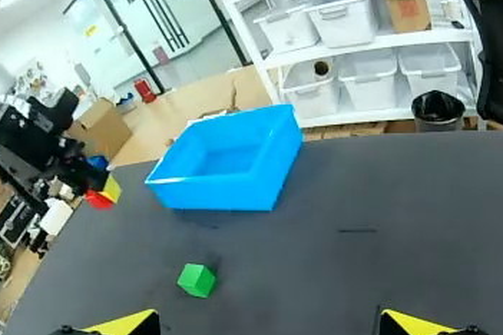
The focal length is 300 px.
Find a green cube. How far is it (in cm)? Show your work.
Position in the image: (195, 279)
Edges: (181, 275), (214, 286)
Span in pixels = √((214 - 181)² + (286 - 275)²) = 35 px
True span ≈ 4.2 cm
Depth = focal length · true span / span in pixels = 300 · 4.2 / 35 = 36.0 cm
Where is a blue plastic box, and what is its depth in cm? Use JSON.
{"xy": [228, 162], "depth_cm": 54.3}
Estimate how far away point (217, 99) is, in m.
2.758
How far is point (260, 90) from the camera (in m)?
2.508
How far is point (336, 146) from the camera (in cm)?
45.8
